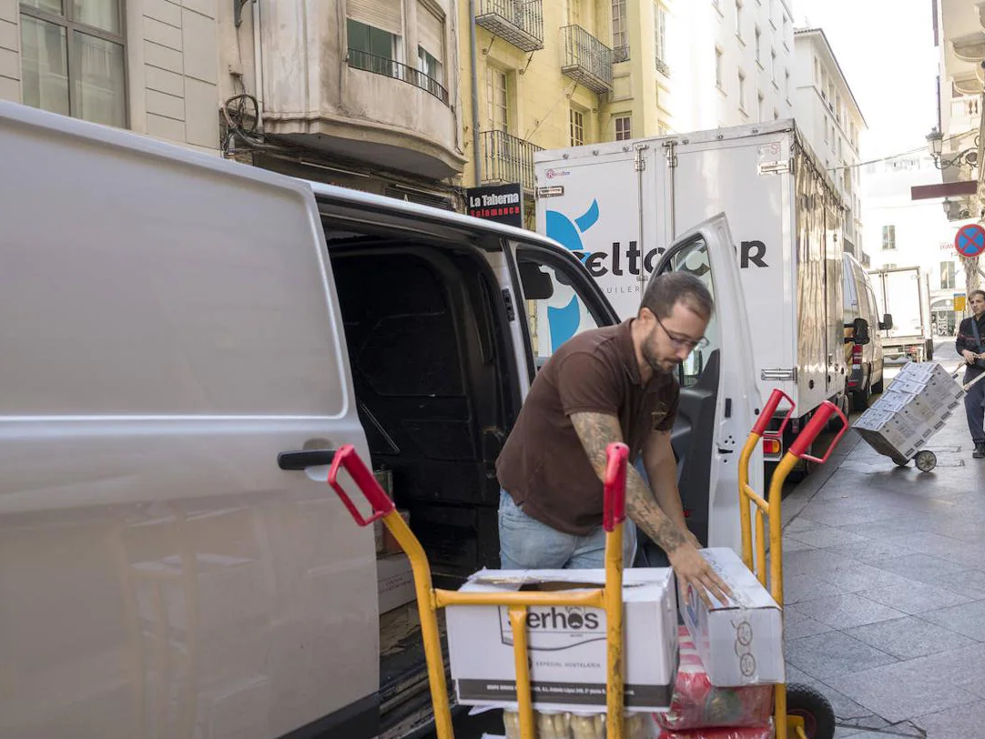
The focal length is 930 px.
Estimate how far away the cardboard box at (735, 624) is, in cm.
235.7
